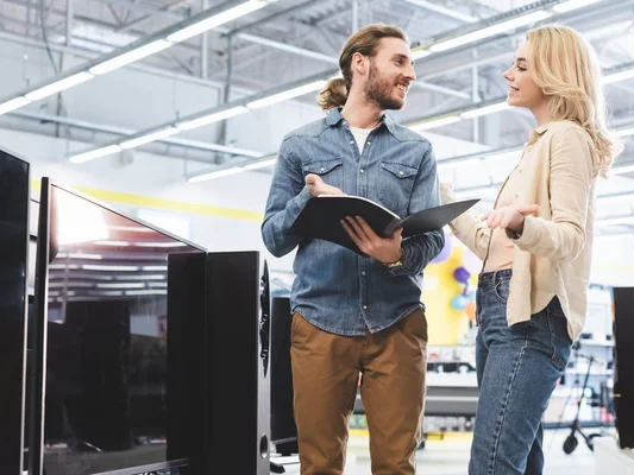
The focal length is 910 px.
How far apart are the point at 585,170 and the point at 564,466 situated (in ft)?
18.8

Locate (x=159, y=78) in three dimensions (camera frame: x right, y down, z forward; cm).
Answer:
(-206, -209, 1199)

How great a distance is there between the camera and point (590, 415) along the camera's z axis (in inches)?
575

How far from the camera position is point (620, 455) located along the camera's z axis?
401 centimetres

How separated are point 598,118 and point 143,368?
1.23 metres

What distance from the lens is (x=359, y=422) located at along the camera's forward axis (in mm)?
10028

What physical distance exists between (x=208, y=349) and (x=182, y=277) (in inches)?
11.5

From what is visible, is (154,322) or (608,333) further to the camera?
(608,333)

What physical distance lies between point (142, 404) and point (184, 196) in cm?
1045

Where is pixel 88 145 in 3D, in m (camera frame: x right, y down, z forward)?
(-2.95, -1.19, 11.77)

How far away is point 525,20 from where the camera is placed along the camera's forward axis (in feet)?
21.2

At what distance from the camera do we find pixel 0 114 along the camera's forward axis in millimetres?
9893

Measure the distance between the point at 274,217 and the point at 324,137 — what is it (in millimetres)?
241

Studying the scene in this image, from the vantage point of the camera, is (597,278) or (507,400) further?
(597,278)

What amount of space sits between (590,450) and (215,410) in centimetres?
707

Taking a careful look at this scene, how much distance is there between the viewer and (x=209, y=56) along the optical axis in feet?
45.2

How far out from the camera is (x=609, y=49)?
13083mm

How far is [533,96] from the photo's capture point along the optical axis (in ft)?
6.81

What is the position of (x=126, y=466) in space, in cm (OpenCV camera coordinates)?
(-45, 55, 218)

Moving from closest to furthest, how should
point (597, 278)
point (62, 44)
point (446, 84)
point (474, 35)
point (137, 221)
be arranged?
point (137, 221), point (474, 35), point (62, 44), point (446, 84), point (597, 278)

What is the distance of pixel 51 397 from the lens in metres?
1.78

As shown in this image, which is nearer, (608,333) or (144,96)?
(144,96)

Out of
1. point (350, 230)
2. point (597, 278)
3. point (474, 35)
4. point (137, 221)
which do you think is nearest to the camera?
point (350, 230)
